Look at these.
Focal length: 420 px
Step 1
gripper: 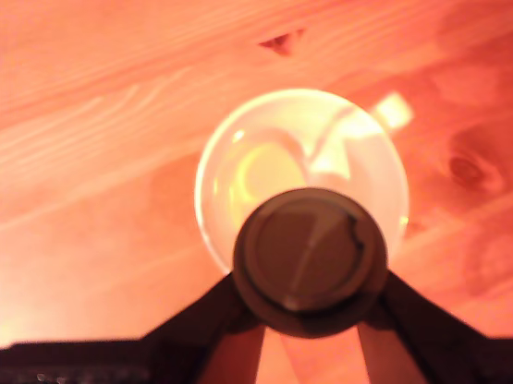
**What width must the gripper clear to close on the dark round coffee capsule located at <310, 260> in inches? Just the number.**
1.4

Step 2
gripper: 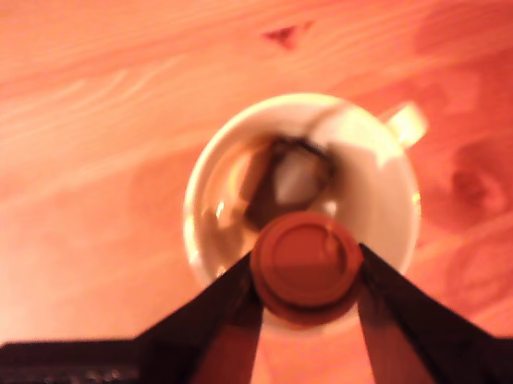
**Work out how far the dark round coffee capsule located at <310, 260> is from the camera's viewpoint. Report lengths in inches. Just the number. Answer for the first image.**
3.8

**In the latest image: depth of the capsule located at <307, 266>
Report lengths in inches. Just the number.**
4.1

